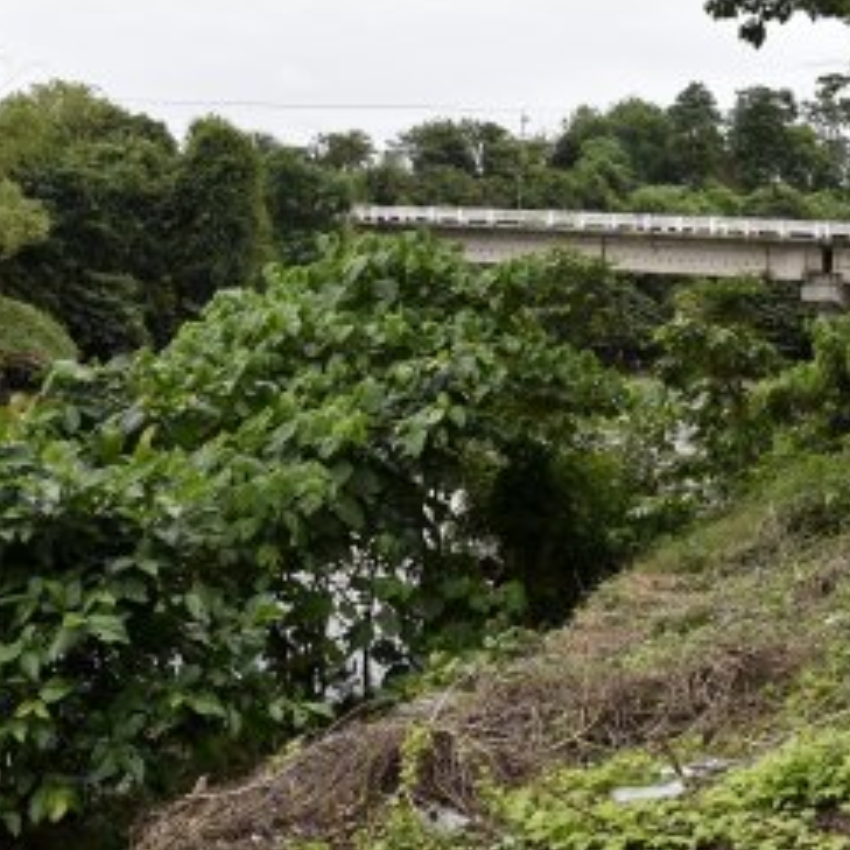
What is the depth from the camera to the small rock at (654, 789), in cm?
367.2
